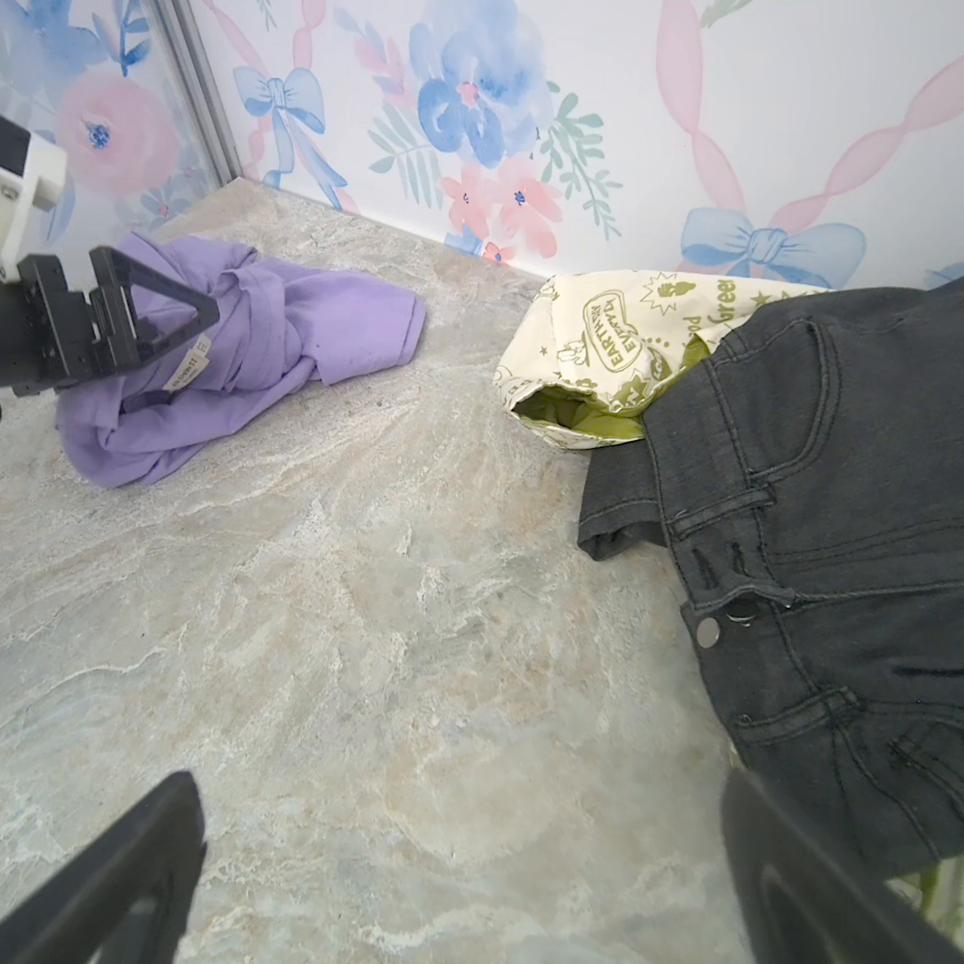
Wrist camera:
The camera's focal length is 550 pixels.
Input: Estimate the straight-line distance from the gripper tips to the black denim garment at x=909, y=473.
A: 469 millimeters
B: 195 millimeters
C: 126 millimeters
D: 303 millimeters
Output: D
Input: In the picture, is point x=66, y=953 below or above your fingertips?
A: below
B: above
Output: A
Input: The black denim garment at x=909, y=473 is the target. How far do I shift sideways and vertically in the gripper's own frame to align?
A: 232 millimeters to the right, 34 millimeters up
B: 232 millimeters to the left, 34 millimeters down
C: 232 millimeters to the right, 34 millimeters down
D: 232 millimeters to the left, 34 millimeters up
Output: C
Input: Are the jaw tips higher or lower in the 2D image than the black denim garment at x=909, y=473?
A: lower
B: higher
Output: A
